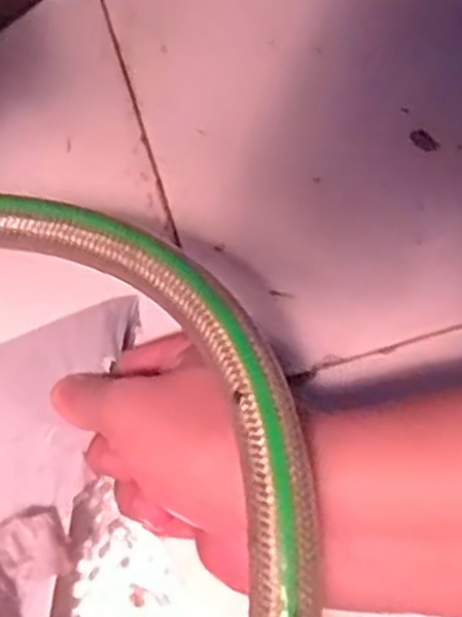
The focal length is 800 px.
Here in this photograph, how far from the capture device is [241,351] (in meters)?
0.20

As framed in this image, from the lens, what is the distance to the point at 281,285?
37.4 centimetres

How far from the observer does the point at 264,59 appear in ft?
1.36

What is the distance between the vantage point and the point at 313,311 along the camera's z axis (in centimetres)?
37.1

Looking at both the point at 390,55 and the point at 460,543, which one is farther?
the point at 390,55

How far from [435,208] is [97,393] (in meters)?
0.20

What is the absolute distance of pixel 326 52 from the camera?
1.356 ft

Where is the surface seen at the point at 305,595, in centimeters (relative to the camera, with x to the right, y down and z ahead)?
(1.6, 6.4, 18.4)

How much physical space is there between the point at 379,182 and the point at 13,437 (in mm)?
208

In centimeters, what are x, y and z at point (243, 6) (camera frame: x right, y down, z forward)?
(0.7, -16.0, 42.2)

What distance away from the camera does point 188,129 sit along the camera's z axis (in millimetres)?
398

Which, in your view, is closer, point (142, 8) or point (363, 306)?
point (363, 306)

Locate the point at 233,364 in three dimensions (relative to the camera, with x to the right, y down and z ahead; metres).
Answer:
(0.000, 0.014, 0.203)

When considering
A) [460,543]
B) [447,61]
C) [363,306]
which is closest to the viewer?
[460,543]

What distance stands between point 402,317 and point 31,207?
0.645ft

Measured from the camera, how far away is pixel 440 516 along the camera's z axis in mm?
233

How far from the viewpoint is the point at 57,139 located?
0.40m

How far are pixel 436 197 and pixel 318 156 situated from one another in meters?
0.06

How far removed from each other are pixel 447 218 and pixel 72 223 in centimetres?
21.7

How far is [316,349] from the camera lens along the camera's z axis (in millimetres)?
364

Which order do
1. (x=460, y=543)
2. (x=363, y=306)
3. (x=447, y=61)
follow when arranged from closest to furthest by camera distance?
(x=460, y=543) → (x=363, y=306) → (x=447, y=61)

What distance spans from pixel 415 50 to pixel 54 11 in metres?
0.19

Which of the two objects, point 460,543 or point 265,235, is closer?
point 460,543
